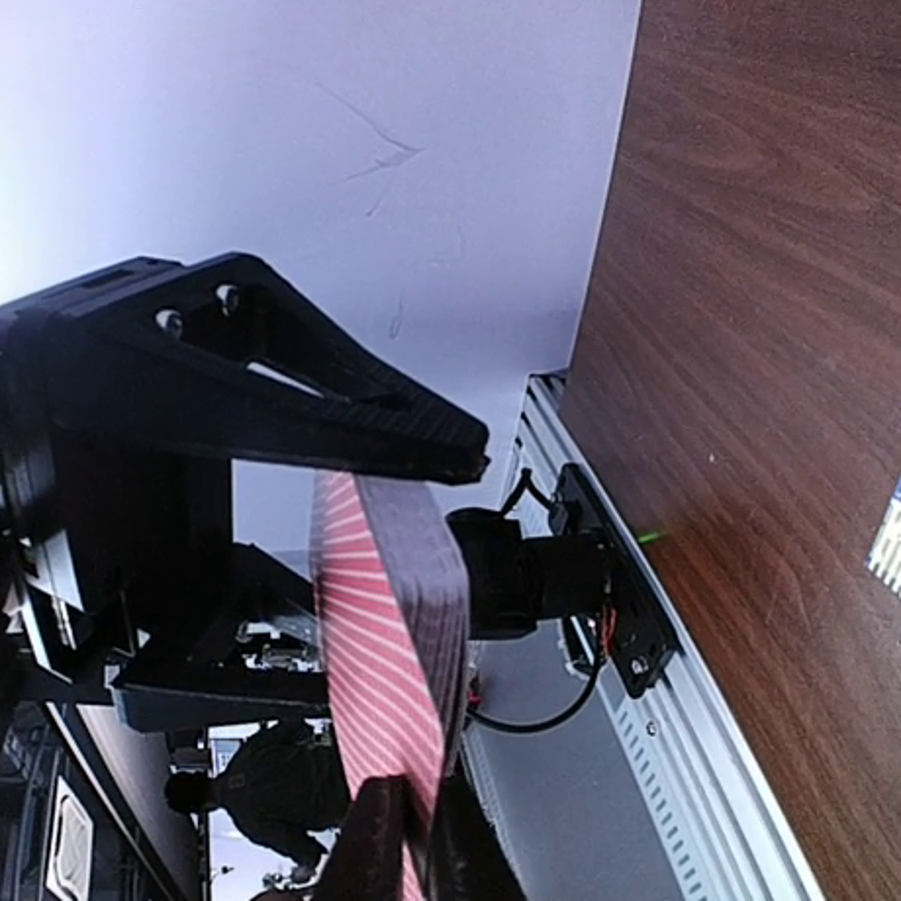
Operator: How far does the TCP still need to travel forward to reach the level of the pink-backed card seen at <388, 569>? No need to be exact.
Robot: The pink-backed card seen at <388, 569>: 2 centimetres.
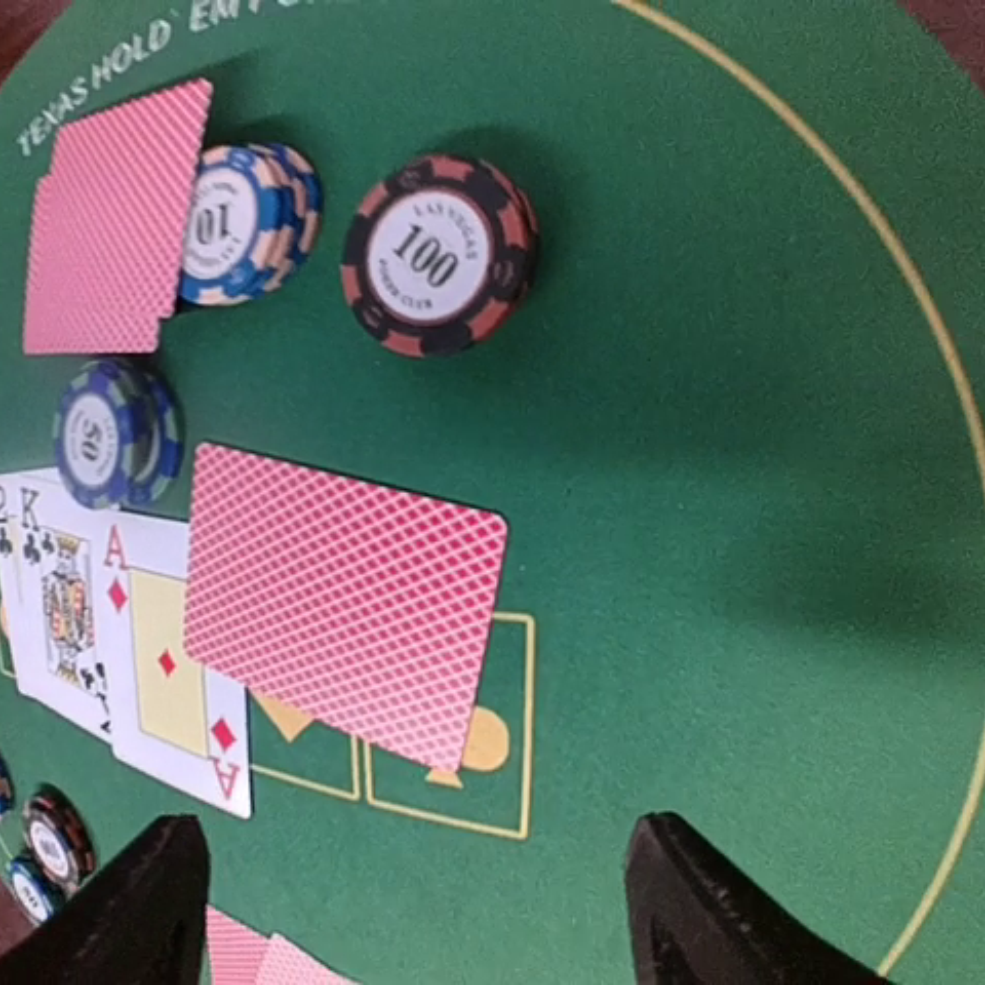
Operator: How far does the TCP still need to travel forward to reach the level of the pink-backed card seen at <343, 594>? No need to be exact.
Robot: The pink-backed card seen at <343, 594>: 8 centimetres.
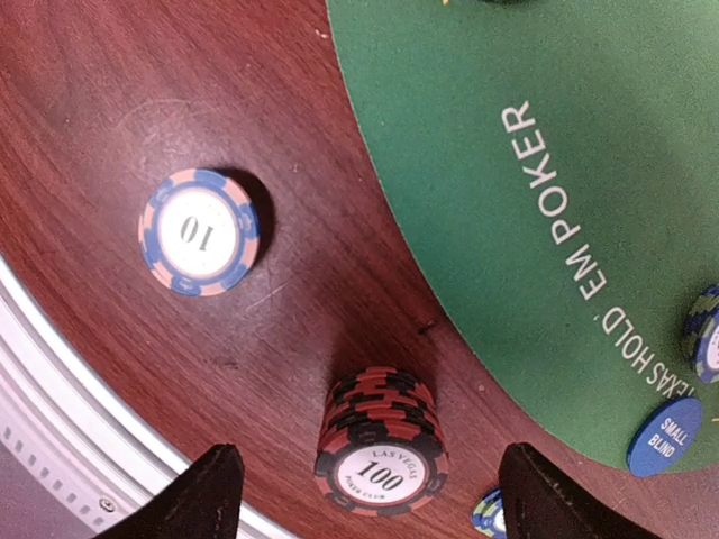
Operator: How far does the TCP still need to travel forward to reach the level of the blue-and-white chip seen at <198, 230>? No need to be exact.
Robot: The blue-and-white chip seen at <198, 230>: 4 centimetres.
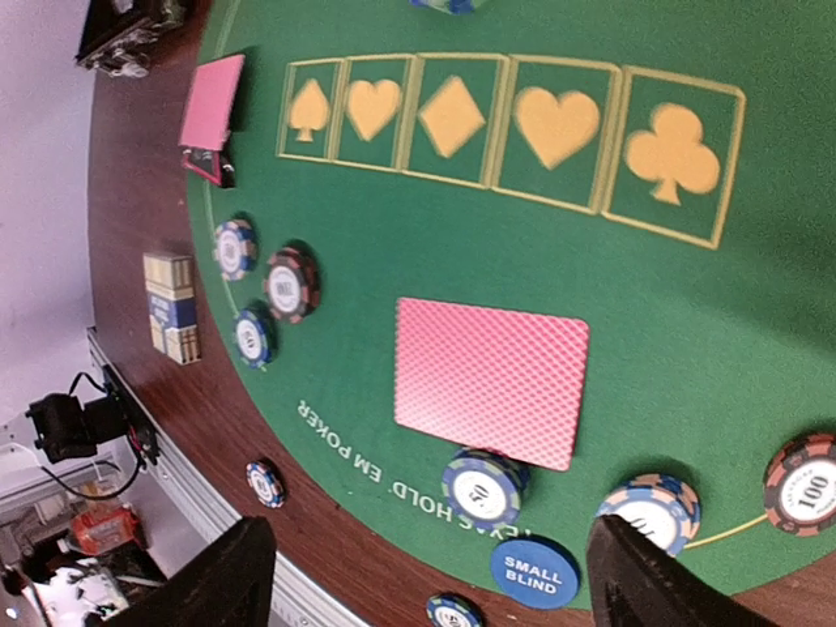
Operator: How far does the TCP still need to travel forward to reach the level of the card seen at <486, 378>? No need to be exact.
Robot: The card seen at <486, 378>: 10 centimetres.
